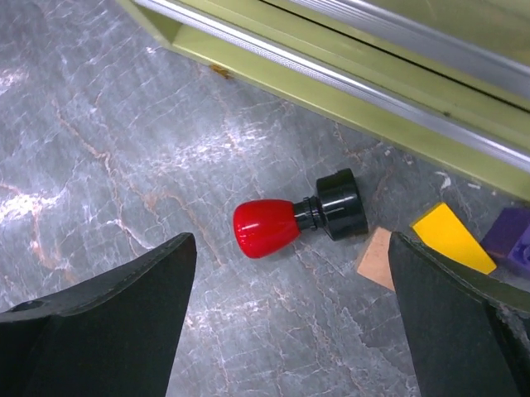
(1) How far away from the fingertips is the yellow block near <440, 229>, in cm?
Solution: The gap between the jaw tips and the yellow block near <440, 229> is about 11.2 cm.
